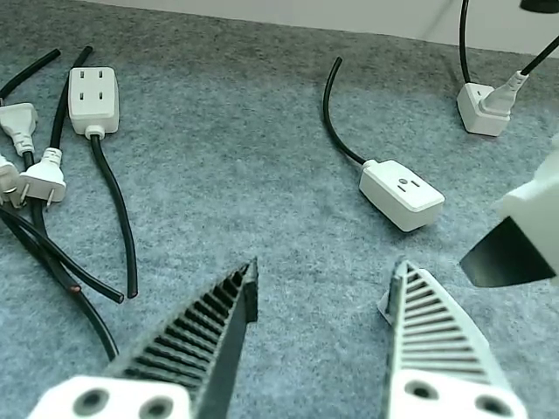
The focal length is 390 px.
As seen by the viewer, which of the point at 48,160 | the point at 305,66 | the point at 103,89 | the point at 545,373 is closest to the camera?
the point at 545,373

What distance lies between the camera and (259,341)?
7.68 inches

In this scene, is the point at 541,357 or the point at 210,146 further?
the point at 210,146

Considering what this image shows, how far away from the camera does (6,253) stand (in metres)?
0.206

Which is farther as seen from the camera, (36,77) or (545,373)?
(36,77)

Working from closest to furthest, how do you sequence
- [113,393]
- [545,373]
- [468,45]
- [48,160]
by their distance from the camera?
[113,393]
[545,373]
[48,160]
[468,45]

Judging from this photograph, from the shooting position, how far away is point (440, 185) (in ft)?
0.940

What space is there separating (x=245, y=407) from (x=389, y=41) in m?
0.382

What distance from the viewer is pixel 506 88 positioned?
311mm

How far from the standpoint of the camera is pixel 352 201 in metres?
0.264

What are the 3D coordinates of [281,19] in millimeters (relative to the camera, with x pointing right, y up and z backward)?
(2, 195, -403)

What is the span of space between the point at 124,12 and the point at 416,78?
0.286 metres

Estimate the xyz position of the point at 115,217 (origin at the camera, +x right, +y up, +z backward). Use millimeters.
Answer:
(-95, -4, -229)

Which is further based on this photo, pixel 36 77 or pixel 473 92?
pixel 473 92

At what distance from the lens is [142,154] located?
26.4cm

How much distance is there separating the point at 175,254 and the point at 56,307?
0.061 meters

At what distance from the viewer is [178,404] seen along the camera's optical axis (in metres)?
0.071

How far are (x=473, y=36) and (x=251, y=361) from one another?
1.341ft

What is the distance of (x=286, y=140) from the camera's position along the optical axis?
294 mm

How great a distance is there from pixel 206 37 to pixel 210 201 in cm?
20.3

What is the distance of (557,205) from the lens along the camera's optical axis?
12.0 centimetres

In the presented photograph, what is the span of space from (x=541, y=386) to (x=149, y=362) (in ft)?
0.676

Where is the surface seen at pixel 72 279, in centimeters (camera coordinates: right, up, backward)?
(-10.1, -3.4, -19.4)
